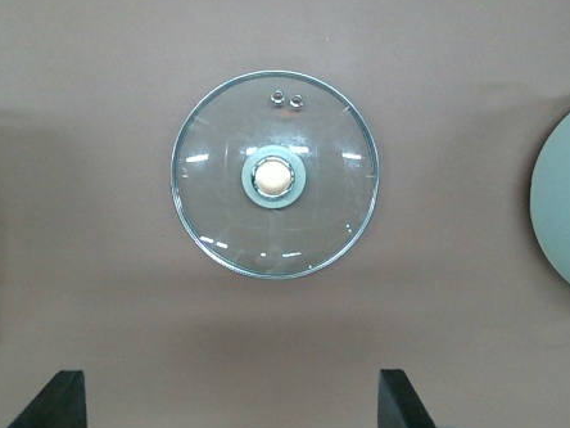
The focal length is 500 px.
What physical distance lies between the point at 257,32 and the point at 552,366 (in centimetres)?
52.4

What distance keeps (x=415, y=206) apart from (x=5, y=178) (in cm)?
48.3

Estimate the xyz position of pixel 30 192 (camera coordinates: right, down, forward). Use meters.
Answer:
(-0.303, -0.026, 0.576)

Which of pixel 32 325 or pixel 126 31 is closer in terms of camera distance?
pixel 126 31

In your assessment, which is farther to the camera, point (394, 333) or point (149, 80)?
point (394, 333)

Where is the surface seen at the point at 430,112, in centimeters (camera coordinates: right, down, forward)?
(16.6, -11.6, 57.0)

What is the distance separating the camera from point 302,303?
1.955 feet

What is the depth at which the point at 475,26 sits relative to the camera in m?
0.559

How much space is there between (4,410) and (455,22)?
0.710 metres

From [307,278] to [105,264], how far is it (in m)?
0.240

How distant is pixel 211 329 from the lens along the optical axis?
59.8 centimetres

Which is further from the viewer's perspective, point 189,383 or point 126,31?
point 189,383

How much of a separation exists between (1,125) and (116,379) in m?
0.334

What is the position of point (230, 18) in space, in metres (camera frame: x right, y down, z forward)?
(-0.062, -0.222, 0.554)

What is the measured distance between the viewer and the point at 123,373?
60.3cm

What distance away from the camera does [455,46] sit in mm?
561

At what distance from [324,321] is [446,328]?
144mm

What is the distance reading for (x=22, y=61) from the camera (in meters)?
0.557

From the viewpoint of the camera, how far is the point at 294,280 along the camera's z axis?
1.946ft

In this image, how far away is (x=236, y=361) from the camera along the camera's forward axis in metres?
0.603

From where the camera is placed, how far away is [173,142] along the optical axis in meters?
0.571
